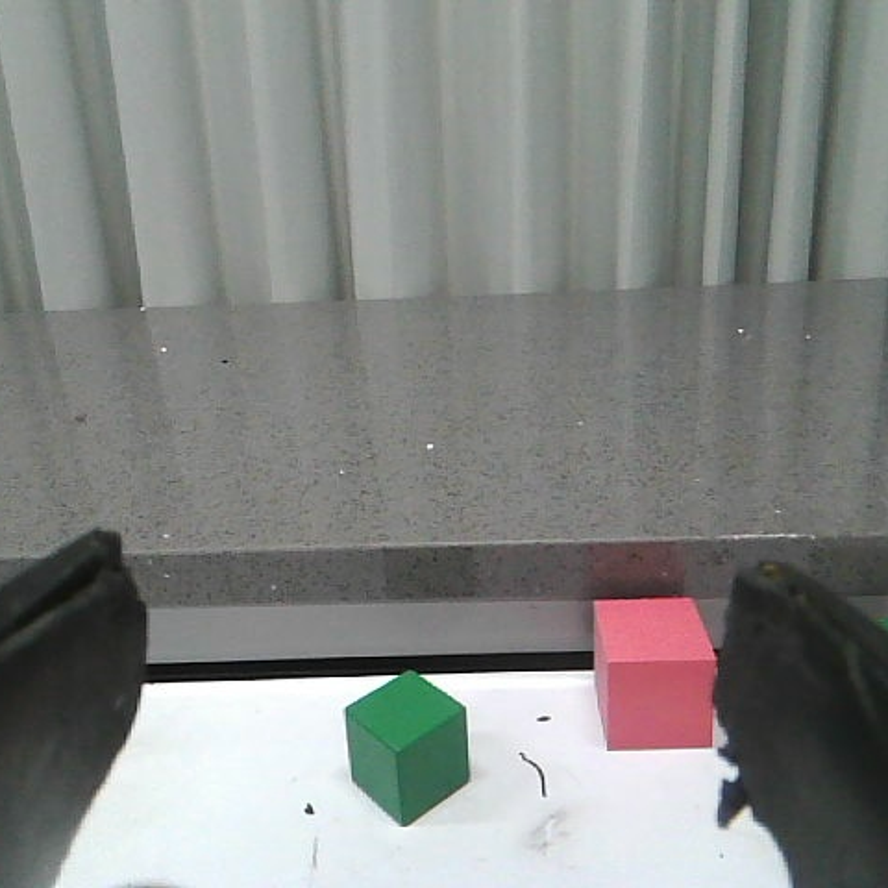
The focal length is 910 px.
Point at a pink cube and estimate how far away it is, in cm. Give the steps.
Position in the image: (655, 655)
Endpoints: (654, 598), (654, 748)
Apparent span = 748 - 598 = 150 px
Actual span ≈ 8.4 cm
Distance = focal length · actual span / apparent span = 910 · 8.4 / 150 = 51.0 cm
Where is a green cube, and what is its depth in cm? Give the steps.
Position in the image: (407, 731)
Endpoints: (354, 782), (461, 706)
Apparent span = √((461 - 354)² + (782 - 706)²) = 131 px
Actual span ≈ 7.4 cm
Distance = focal length · actual span / apparent span = 910 · 7.4 / 131 = 51.4 cm
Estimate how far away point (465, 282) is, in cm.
119.1
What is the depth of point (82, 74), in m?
1.119
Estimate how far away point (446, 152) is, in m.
1.142
